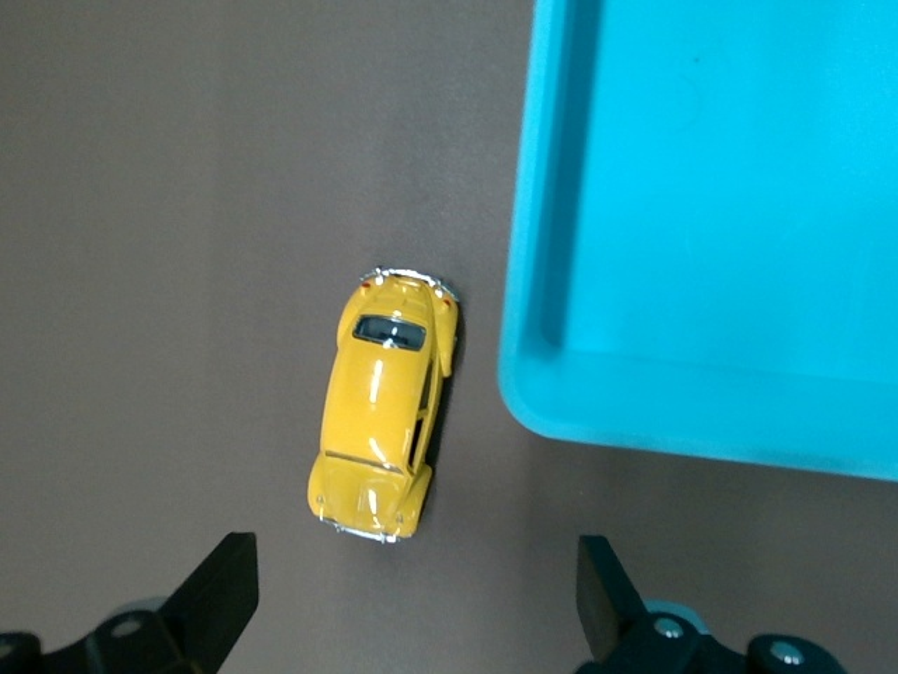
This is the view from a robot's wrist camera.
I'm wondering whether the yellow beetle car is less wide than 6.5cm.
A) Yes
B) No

A

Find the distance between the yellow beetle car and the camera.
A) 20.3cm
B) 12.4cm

A

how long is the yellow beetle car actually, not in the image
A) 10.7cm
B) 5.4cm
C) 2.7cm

A

